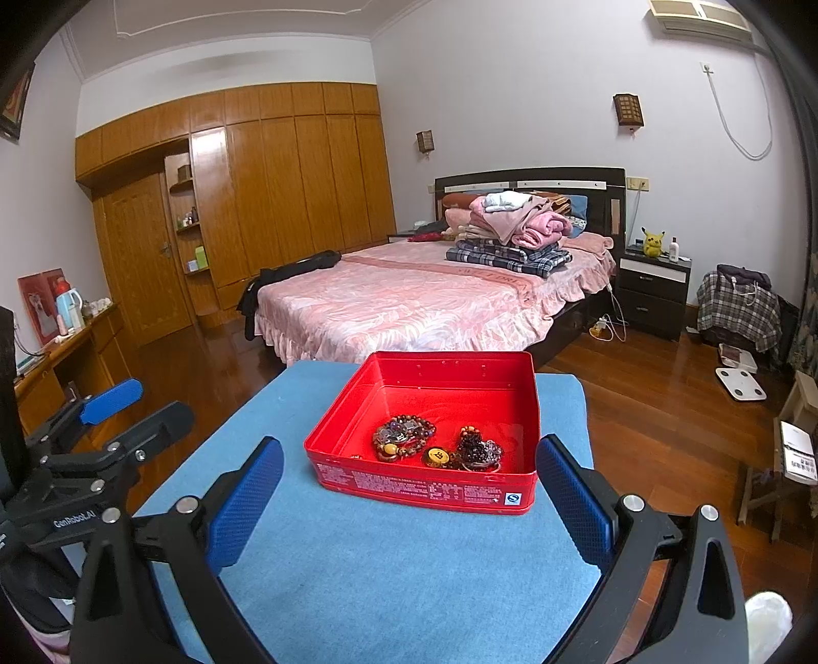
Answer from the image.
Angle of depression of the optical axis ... 23 deg
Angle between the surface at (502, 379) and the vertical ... 1 deg
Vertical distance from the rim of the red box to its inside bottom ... 64 mm
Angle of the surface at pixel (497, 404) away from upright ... 86 deg
